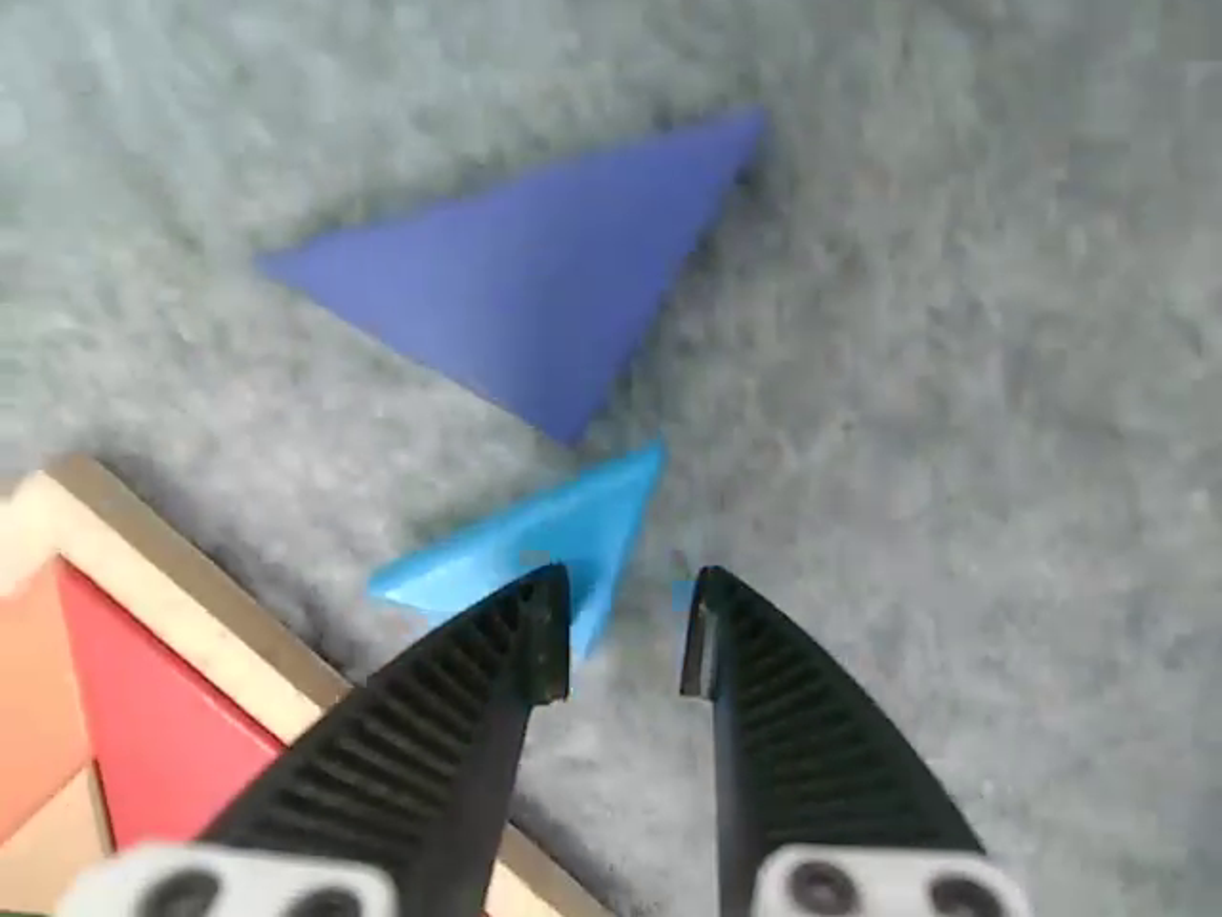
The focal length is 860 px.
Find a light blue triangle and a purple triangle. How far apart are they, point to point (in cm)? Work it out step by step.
Light blue triangle: at (583, 524), depth ≈ 12.5 cm
Purple triangle: at (524, 287), depth ≈ 11.2 cm
Difference in the image plane ≈ 3.3 cm
Depth difference = 12.5 - 11.2 = 1.3 cm
Total distance = √(difference in the image plane² + depth difference²) = √(3.3² + 1.3²) = 3.5 cm
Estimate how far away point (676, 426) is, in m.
0.124
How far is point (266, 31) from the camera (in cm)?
11.4
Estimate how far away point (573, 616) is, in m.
0.130
